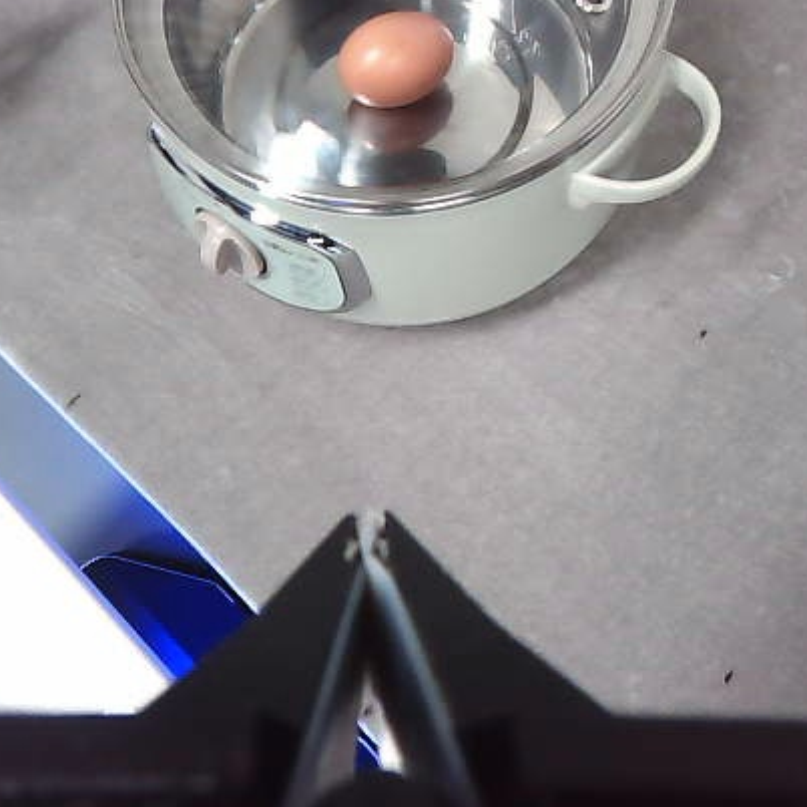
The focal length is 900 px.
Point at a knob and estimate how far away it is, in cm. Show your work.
Pixel: (225, 249)
Opposite edges: (195, 221), (251, 278)
Span in pixels = √((251 - 195)² + (278 - 221)²) = 80 px
Real span ≈ 3.6 cm
Distance from the camera = focal length · real span / span in pixels = 900 · 3.6 / 80 = 40.5 cm
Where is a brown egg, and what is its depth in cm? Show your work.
Pixel: (396, 59)
Opposite edges: (338, 60), (450, 60)
Span in pixels = 450 - 338 = 112 px
Real span ≈ 5.5 cm
Distance from the camera = focal length · real span / span in pixels = 900 · 5.5 / 112 = 44.2 cm
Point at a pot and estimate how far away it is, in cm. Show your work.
Pixel: (430, 209)
Opposite edges: (147, 104), (719, 104)
Span in pixels = 719 - 147 = 572 px
Real span ≈ 23.6 cm
Distance from the camera = focal length · real span / span in pixels = 900 · 23.6 / 572 = 37.1 cm
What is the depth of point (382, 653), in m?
0.109
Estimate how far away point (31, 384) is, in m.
0.488
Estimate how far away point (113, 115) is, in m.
0.540
